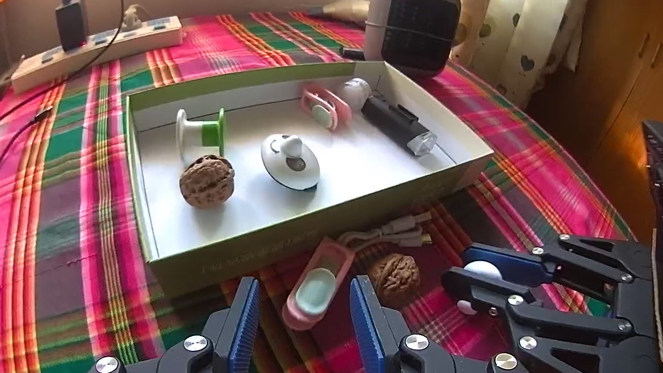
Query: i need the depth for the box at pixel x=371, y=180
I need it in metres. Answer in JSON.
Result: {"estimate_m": 0.206}
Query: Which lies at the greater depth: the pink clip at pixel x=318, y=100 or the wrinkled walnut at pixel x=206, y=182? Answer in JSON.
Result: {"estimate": "pink clip"}
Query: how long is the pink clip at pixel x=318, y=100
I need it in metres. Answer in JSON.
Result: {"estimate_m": 0.046}
